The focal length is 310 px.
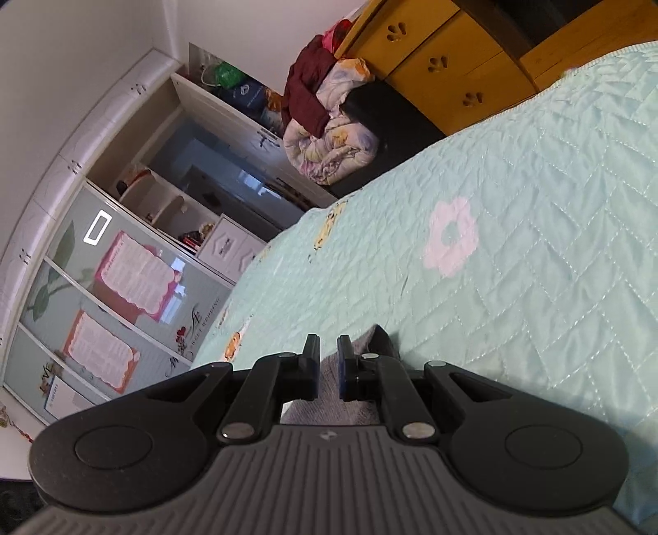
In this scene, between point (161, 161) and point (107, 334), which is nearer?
point (107, 334)

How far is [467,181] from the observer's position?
0.630ft

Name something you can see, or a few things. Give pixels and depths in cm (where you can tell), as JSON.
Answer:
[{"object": "cloth", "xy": [329, 395]}, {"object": "maroon garment", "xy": [306, 92], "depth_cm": 99.9}, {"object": "white wardrobe", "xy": [135, 230], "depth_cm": 192.7}]

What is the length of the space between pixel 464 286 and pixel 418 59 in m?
0.867

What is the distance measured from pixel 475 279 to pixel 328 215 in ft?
1.367

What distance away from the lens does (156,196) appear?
2331mm

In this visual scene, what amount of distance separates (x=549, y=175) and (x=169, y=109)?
10.202 ft

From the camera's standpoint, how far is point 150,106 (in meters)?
2.031

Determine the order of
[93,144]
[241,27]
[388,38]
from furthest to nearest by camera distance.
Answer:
[93,144] → [241,27] → [388,38]

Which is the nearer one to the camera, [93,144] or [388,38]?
[388,38]

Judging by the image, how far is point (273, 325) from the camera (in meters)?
0.449

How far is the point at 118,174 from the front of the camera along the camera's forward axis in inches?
83.70

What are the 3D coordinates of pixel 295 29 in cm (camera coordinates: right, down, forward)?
(-19.5, -133.5, 132.1)

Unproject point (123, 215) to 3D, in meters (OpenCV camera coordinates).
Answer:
(-1.537, -0.401, 1.890)

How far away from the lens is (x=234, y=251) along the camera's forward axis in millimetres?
2183

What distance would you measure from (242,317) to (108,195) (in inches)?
77.06

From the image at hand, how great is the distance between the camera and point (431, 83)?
78.3 centimetres

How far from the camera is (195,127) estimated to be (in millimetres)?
2831
